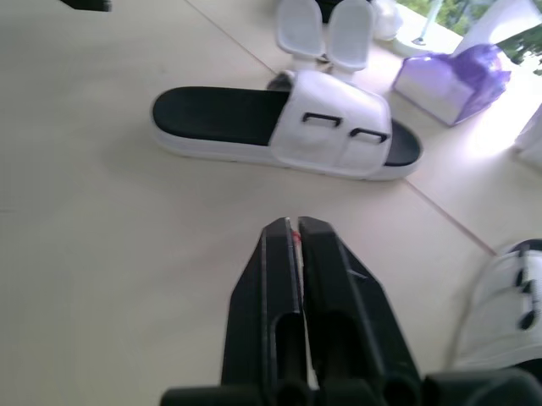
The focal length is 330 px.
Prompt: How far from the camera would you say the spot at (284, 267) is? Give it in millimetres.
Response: 71 mm

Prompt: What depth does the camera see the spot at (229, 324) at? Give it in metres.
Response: 0.064 m

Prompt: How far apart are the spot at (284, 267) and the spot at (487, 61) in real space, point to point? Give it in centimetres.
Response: 42.3 cm

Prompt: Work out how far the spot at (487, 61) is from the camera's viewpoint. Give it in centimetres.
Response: 36.8 cm

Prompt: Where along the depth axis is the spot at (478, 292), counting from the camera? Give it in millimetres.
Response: 239 mm

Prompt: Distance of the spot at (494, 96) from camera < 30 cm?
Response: no

